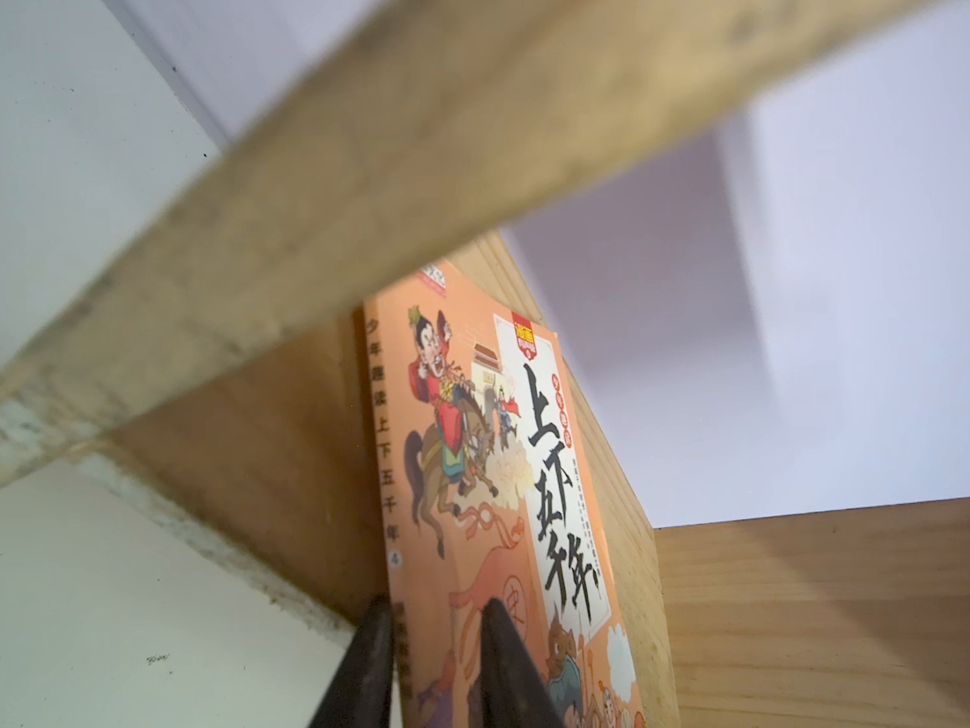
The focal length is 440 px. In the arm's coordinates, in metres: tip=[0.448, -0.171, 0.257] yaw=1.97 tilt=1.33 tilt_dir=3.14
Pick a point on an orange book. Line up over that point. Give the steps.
Orange book: pixel (491, 518)
Spot straight below the gripper: (436, 614)
Gap right in the picture ≈ 0.023 m
Gap up in the picture ≈ 0.026 m
Picture right, in the arm's axes = (cos(yaw), sin(yaw)) = (cos(1.97), sin(1.97)) = (-0.389, 0.921)
Picture up, in the arm's axes = (-sin(yaw), cos(yaw)) = (-0.921, -0.389)
Move = gap right * picture right + gap up * picture up = 0.023 * (-0.389, 0.921) + 0.026 * (-0.921, -0.389) = (-0.033, 0.011) m
New position = tip + move = (0.448, -0.171) + (-0.033, 0.011) = (0.415, -0.160) m
Distance to move = sqrt((-0.033)^2 + 0.011^2) = 0.035 m
Lined up before the move (within 0.02 m)? 0.035 >= 0.02, so no
